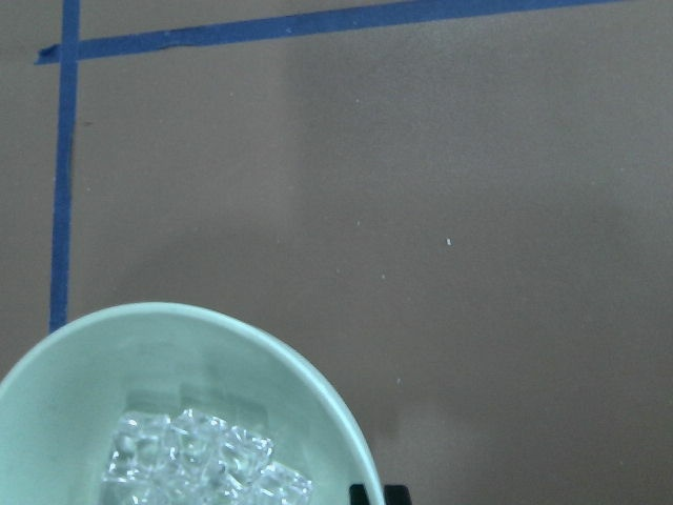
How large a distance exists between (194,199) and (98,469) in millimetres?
119

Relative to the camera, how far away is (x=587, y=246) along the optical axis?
0.629 feet

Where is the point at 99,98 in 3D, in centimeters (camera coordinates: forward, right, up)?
(23.8, -11.7, 7.5)

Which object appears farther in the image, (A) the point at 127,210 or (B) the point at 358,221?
(A) the point at 127,210

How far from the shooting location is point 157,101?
0.760 ft

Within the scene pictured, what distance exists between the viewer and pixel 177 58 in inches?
9.10

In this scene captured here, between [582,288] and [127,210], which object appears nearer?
[582,288]

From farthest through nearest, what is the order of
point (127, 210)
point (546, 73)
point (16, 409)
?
1. point (127, 210)
2. point (546, 73)
3. point (16, 409)

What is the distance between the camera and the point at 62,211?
0.237m

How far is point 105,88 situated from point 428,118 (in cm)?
15.7

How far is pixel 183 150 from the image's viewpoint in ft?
0.745

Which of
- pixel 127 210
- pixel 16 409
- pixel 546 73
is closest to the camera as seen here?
pixel 16 409

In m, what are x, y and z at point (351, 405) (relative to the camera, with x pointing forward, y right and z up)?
(0.203, 0.006, -0.065)

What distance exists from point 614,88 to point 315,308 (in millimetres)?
151

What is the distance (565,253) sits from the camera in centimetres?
19.3

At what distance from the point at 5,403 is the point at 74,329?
0.038 metres

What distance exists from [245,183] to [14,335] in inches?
5.42

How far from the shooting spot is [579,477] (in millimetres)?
186

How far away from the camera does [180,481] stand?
0.617 feet

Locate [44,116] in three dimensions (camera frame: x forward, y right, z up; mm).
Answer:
(243, -147, 68)

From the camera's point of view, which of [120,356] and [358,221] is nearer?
[120,356]

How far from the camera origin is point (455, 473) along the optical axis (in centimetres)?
19.4

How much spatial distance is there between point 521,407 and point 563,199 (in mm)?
84
